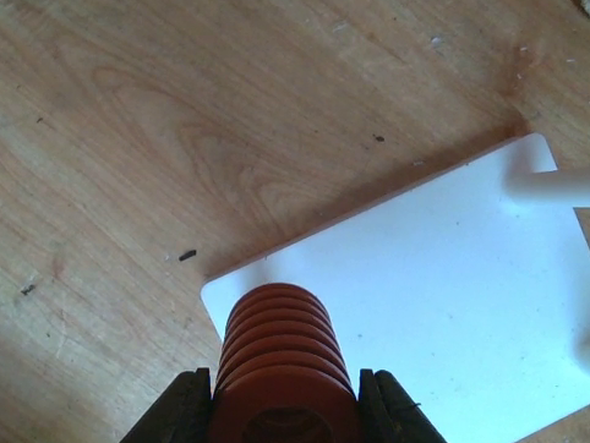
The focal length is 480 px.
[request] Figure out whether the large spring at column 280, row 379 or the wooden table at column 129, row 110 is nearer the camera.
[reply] large spring
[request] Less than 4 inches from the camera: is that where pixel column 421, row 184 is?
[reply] nope
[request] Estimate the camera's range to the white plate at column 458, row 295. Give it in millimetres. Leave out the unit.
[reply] 208
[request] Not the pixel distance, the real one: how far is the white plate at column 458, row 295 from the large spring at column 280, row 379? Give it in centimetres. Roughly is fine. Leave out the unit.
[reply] 14
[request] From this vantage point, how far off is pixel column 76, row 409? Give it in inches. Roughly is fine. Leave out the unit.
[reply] 8
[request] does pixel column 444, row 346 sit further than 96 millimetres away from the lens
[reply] yep
